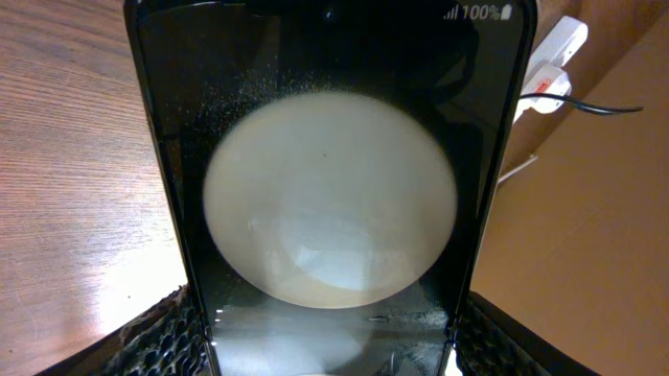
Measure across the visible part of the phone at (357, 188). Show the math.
Physical span ~ 7.5 cm
Edges: (165, 188), (494, 188)
Span in the image = 494 - 165 = 329 px
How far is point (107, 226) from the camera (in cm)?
22.5
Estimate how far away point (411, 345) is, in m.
0.097
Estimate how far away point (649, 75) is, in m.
0.667
